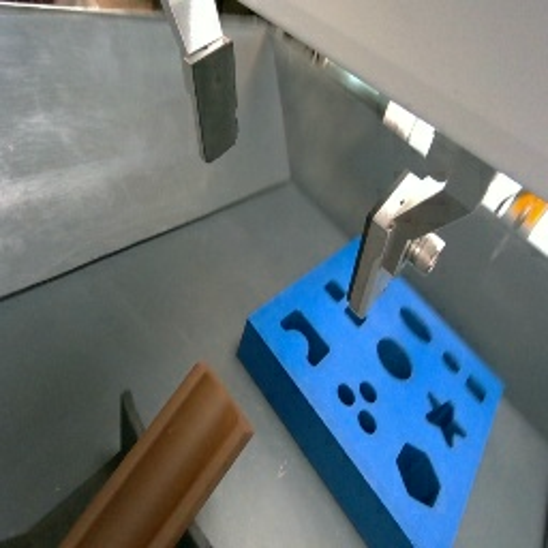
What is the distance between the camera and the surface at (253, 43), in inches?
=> Maybe 22.2 inches.
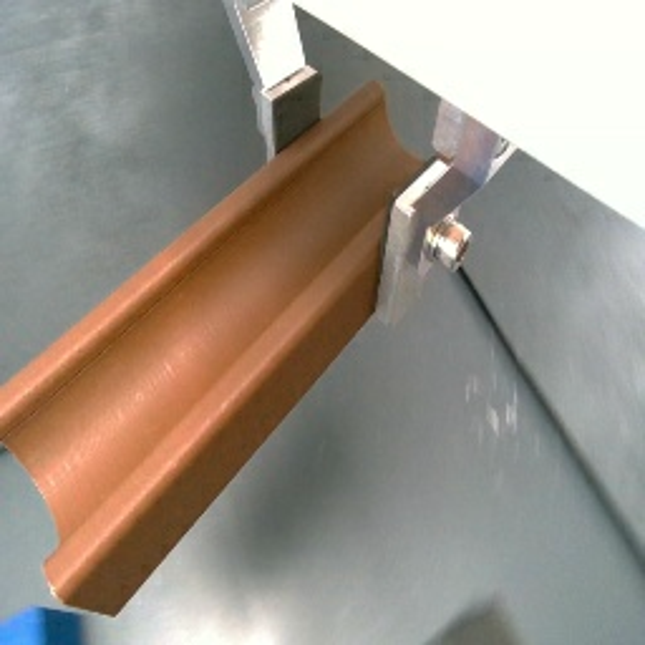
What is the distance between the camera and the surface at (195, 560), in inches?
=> Maybe 10.3 inches.
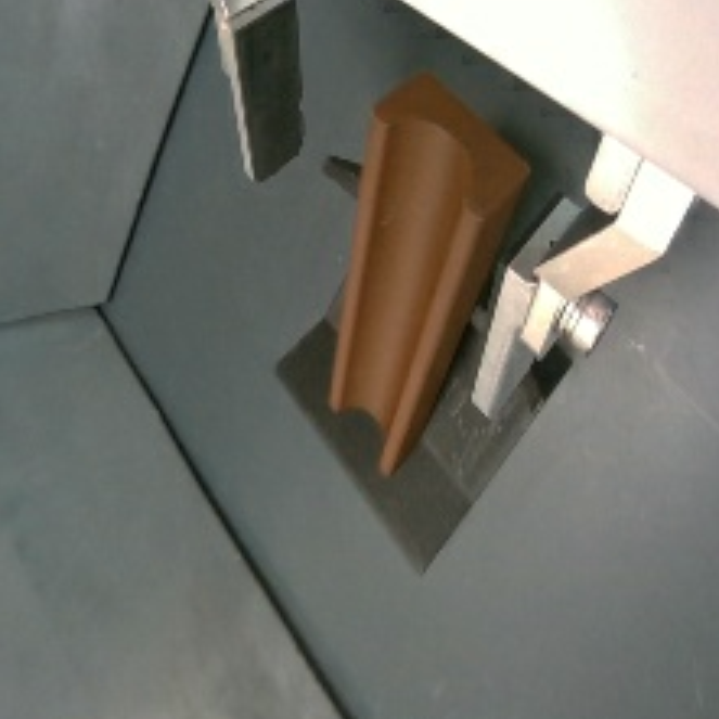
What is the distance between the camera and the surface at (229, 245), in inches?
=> Maybe 13.9 inches.
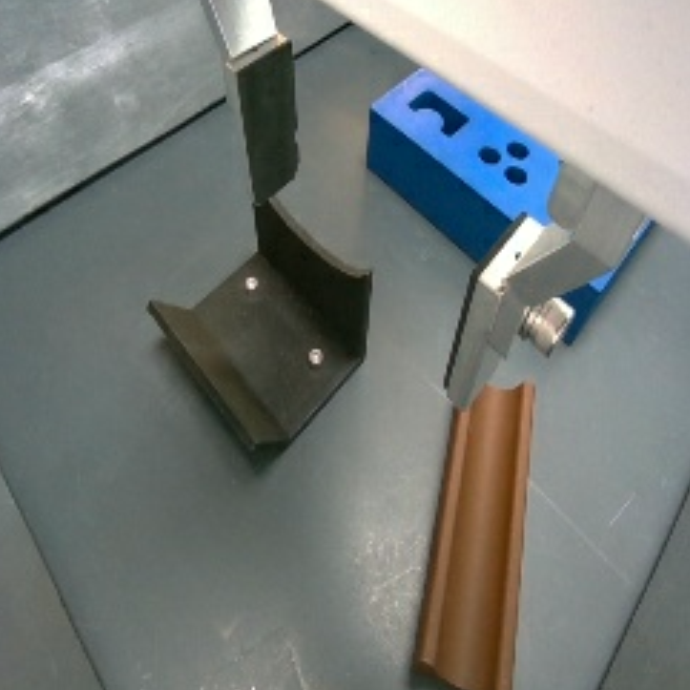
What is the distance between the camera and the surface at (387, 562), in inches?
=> Maybe 10.9 inches.
